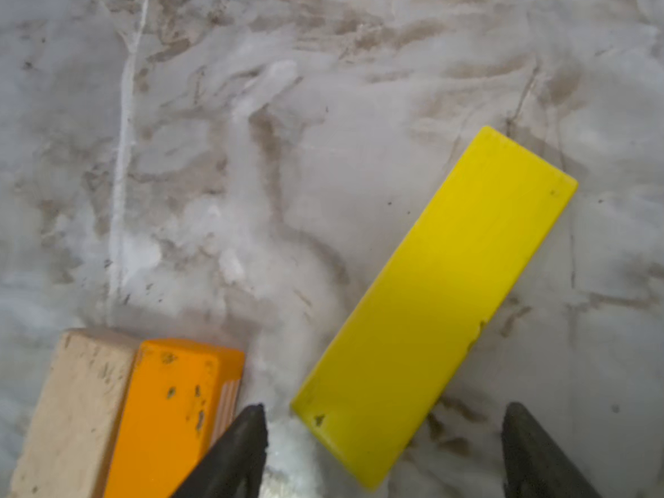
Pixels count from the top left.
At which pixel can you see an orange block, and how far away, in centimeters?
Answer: (171, 419), 10.6 centimeters
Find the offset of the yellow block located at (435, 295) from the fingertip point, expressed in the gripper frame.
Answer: Right by 1.3 centimeters, up by 2.5 centimeters, forward by 1.7 centimeters
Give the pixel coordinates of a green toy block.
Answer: Green toy block not found
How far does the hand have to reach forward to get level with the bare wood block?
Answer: Roughly 1.0 centimeters
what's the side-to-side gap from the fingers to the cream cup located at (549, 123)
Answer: Not in frame
